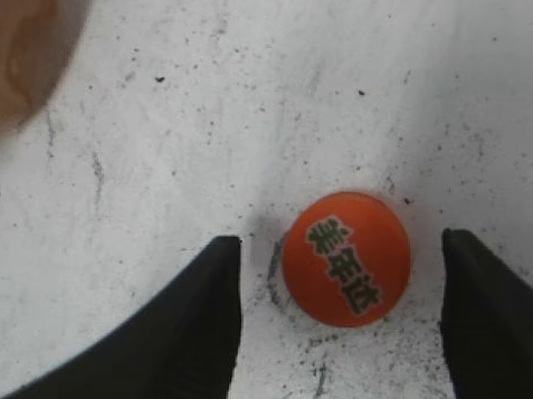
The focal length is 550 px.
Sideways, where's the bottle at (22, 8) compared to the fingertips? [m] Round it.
Left: 0.07 meters

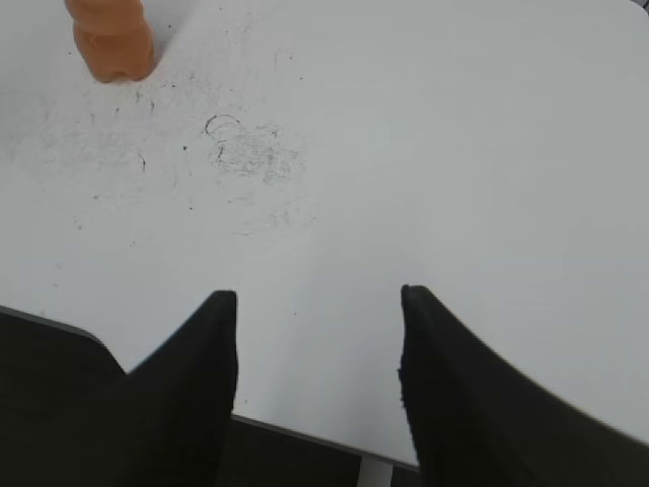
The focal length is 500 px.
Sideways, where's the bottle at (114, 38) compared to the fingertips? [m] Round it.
Left: 0.15 meters

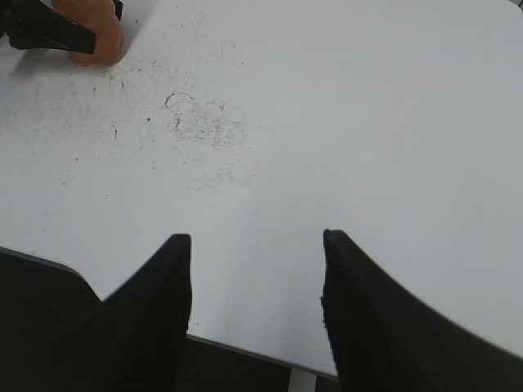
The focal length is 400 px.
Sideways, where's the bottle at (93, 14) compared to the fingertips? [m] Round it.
Left: 0.15 meters

